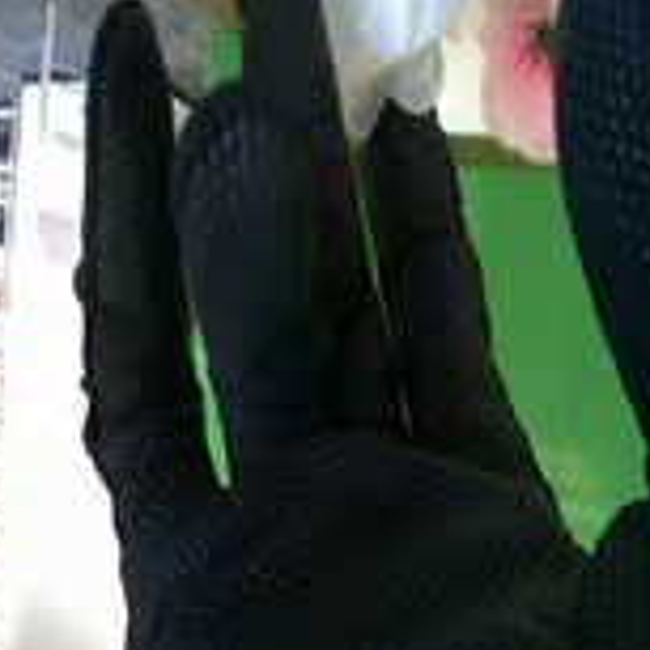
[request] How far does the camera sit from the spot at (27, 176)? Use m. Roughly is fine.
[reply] around 3.3m
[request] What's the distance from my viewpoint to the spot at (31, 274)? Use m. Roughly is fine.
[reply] around 3.2m
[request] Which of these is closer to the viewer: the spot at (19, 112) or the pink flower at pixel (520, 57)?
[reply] the pink flower at pixel (520, 57)
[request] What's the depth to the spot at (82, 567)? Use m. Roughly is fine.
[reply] around 3.0m
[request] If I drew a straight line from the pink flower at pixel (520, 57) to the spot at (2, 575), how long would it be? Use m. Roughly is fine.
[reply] around 4.0m
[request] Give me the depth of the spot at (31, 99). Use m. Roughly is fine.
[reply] around 3.3m
